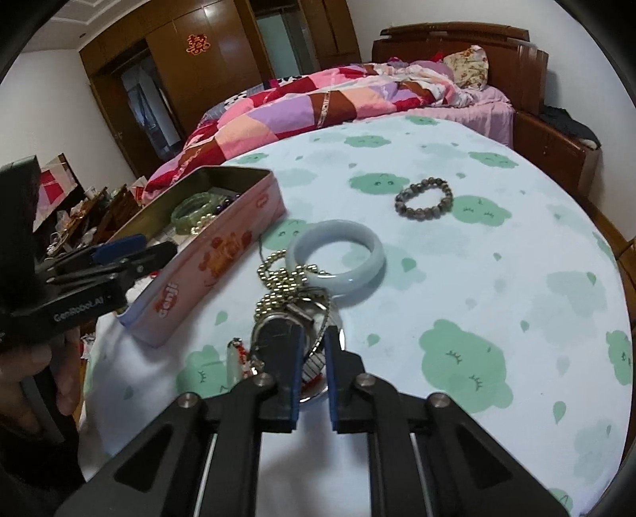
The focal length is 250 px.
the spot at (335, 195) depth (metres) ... 0.247
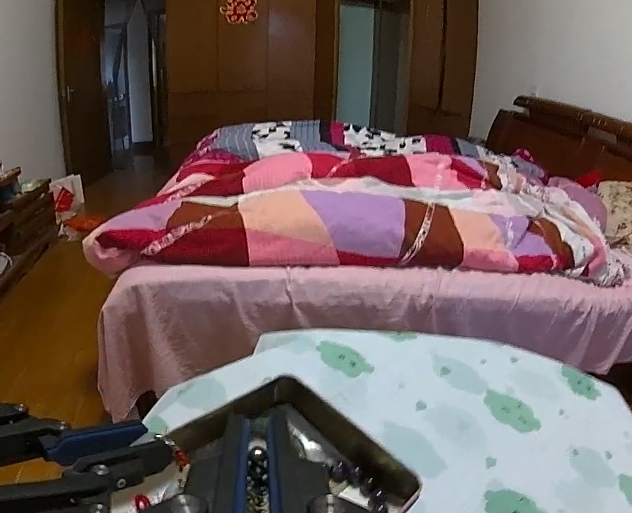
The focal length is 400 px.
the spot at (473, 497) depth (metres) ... 0.267
